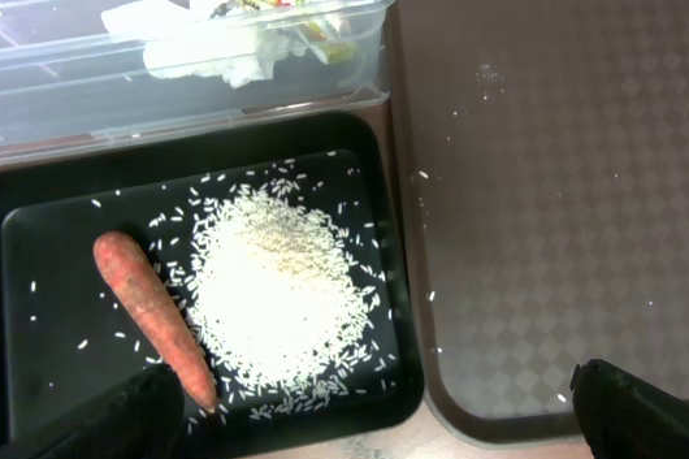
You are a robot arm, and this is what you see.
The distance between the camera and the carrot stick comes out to 25.0 cm.
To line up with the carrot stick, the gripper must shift left.
